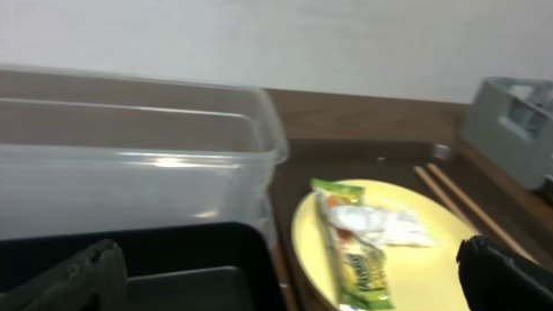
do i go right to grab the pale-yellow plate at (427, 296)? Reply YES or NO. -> YES
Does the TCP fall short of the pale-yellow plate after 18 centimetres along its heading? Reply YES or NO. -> NO
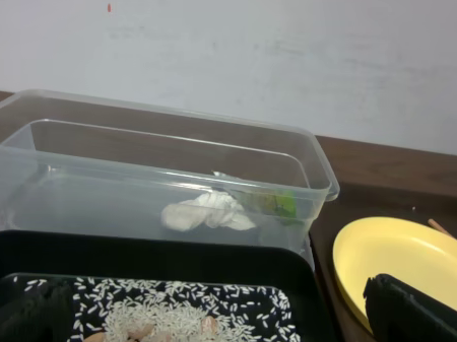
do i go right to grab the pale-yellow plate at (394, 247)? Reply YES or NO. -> YES
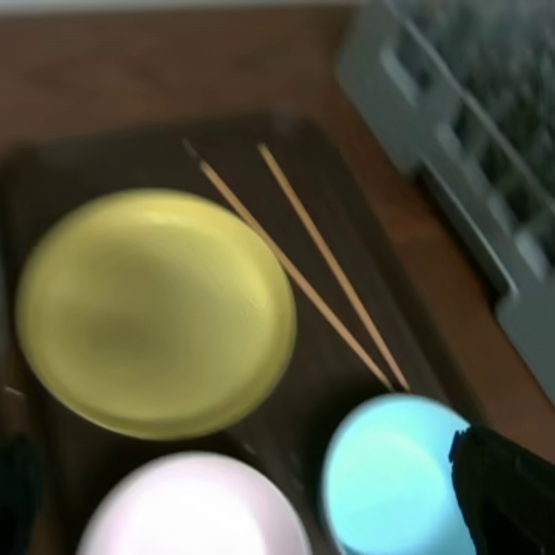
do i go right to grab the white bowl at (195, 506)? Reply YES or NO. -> NO
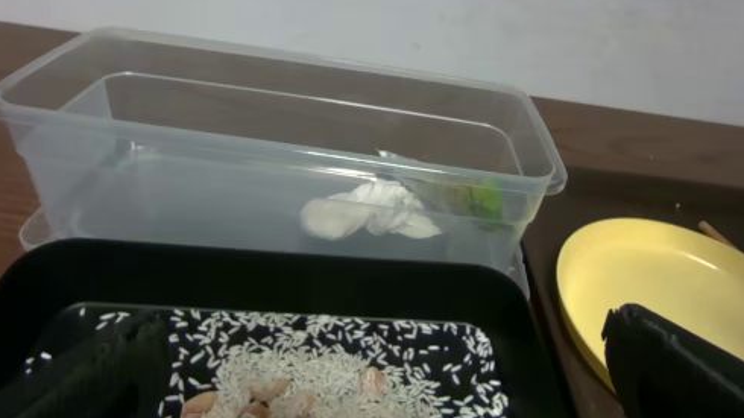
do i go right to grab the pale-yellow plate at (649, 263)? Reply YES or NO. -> YES
